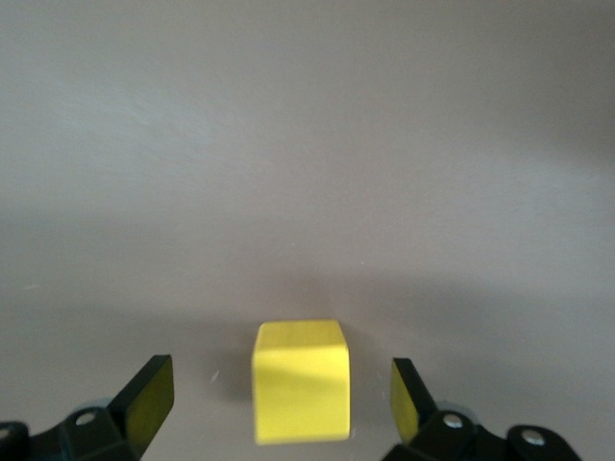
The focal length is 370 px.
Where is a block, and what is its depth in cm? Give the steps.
Position in the image: (300, 379)
Endpoints: (252, 384), (350, 379)
Size in pixels = √((350 − 252)² + (384 − 379)²) = 98 px
Real size ≈ 5.1 cm
Depth = focal length × real size ÷ size in pixels = 370 × 5.1 ÷ 98 = 19.3 cm
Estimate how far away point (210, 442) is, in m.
0.243
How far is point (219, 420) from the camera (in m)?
0.242
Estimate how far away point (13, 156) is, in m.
0.233
